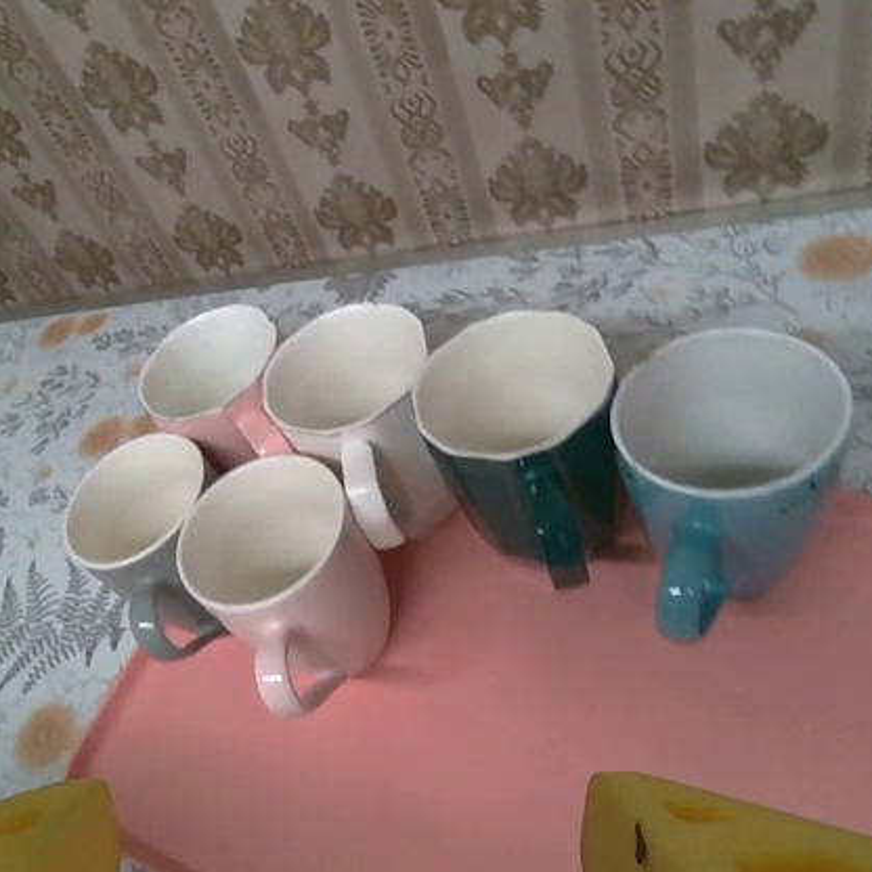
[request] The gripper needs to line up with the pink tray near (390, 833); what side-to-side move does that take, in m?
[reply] 0.023 meters to the right
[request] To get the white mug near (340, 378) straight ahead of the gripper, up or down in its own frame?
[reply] down
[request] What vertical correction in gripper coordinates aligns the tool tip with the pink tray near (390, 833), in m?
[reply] 0.214 meters down
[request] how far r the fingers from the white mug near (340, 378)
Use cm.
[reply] 33.4 centimeters
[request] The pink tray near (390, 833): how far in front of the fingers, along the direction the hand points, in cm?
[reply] 19.6 centimeters
